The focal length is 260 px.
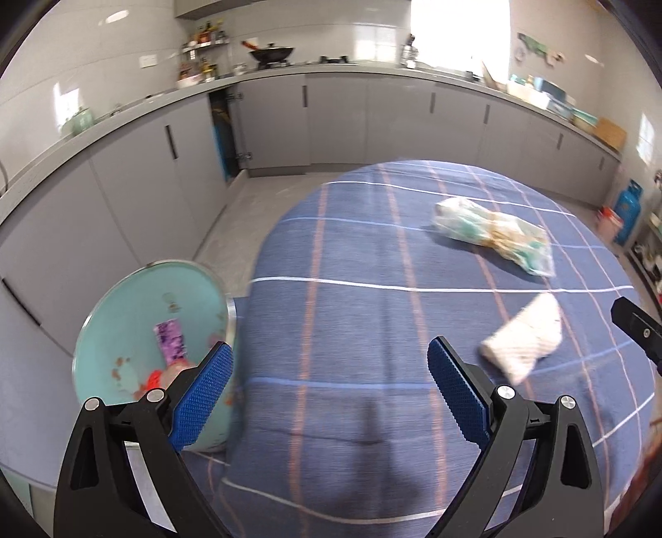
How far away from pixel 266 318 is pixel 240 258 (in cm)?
102.6

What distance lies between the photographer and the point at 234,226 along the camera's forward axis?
52.23 inches

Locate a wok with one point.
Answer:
[271, 53]

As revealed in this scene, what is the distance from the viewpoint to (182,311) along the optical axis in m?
0.32

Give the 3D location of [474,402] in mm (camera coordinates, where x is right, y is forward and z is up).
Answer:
(48, 65, -42)

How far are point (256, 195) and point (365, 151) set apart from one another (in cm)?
78.8

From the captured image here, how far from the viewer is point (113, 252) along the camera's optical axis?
55.3cm

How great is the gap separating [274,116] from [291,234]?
5.025ft

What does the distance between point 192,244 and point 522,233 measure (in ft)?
3.83

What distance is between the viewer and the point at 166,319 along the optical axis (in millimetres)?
310

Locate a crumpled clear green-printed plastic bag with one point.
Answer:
(492, 233)

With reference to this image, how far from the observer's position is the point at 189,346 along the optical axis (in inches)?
12.80

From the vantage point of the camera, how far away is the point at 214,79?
1.46m

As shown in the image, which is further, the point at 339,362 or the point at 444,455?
the point at 339,362

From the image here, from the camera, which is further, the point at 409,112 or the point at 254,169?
the point at 254,169

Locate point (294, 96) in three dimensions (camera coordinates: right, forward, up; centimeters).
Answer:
(-20.5, 131.7, 109.6)

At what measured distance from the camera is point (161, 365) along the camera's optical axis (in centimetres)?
31.6

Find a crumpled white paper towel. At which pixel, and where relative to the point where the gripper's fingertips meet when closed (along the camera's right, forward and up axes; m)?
(523, 341), offset (0.156, 0.024, -0.020)

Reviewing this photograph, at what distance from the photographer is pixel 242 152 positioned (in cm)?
159.7

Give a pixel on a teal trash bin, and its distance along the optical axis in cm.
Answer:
(148, 332), 29.7 cm

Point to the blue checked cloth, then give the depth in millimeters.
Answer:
[352, 257], 245 millimeters

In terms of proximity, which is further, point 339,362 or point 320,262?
point 320,262
